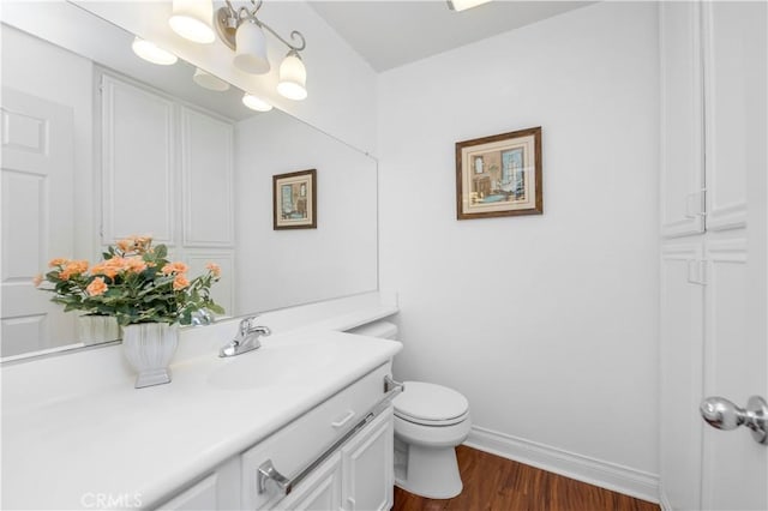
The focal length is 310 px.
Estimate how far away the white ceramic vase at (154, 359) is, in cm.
84.5
